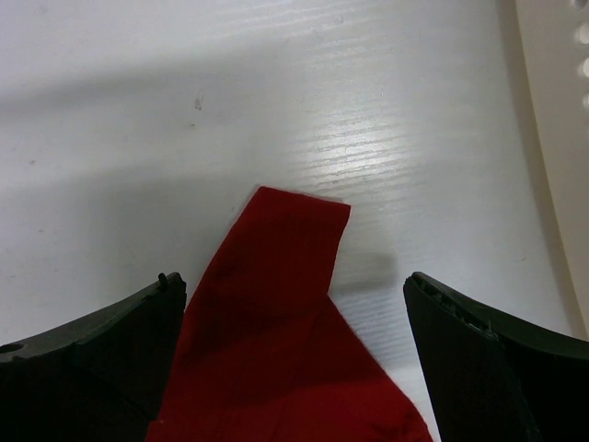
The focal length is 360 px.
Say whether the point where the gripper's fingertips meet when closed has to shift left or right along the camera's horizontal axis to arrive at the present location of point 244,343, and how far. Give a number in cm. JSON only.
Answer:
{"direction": "left", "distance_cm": 2.3}

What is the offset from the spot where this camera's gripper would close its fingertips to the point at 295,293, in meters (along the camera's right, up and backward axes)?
(0.001, -0.008, -0.013)

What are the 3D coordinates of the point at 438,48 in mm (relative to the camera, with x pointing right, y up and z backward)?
(57, 71, -146)

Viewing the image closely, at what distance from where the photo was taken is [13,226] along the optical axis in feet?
0.49

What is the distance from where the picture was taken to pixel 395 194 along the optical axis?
15.6 centimetres

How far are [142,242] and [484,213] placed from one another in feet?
0.49

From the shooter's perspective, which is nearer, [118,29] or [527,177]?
[118,29]

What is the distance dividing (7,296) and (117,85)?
0.337 ft

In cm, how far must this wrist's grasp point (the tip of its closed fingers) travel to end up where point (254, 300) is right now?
2.5

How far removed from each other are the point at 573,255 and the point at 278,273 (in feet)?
0.42

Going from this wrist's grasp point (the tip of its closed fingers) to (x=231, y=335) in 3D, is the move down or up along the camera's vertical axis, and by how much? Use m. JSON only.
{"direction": "down", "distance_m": 0.028}

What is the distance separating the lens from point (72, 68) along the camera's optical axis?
0.456 feet

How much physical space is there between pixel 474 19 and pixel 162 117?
13.2cm

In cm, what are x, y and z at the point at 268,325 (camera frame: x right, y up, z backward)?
(-1.4, -4.6, -16.4)

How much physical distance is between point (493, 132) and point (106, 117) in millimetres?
161

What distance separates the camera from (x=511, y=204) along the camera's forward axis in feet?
0.53

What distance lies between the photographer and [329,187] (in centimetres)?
15.4

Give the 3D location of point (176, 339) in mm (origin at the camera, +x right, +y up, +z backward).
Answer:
(-46, -44, -136)

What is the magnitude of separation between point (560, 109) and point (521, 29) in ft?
0.12

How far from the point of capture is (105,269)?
15.5 centimetres

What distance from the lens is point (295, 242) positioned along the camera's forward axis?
15.8cm

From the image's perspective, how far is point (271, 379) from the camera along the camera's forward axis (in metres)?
0.17

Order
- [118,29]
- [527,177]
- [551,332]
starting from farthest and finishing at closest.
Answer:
[527,177]
[118,29]
[551,332]

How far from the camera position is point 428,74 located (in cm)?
14.8

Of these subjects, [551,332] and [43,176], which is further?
[43,176]

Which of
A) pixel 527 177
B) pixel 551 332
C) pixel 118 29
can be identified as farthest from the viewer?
pixel 527 177

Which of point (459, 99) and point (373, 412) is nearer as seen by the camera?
point (459, 99)
